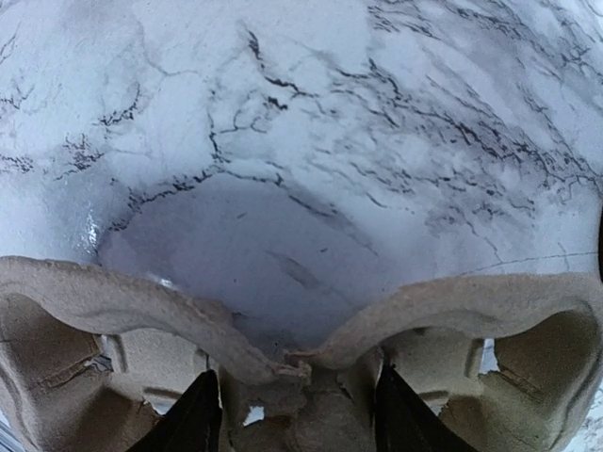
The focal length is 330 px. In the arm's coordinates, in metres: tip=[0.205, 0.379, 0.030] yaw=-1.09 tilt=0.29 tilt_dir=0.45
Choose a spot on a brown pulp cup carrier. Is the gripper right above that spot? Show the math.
Brown pulp cup carrier: at (68, 313)
Going straight down, the gripper lands at: (297, 387)
Offset right in the picture ≈ -0.060 m
Offset up in the picture ≈ 0.032 m
Picture right, in the arm's axes = (cos(yaw), sin(yaw)) = (cos(-1.09), sin(-1.09)) = (0.462, -0.887)
Picture up, in the arm's axes = (-sin(yaw), cos(yaw)) = (0.887, 0.462)
Move = offset right × picture right + offset up × picture up = -0.060 × (0.462, -0.887) + 0.032 × (0.887, 0.462) = (0.001, 0.068) m
Goal = tip + move = (0.205, 0.379) + (0.001, 0.068) = (0.206, 0.447) m
Distance to move = √(0.001² + 0.068²) = 0.068 m
Lined up (within 0.02 m)? 0.068 ≥ 0.02, so no
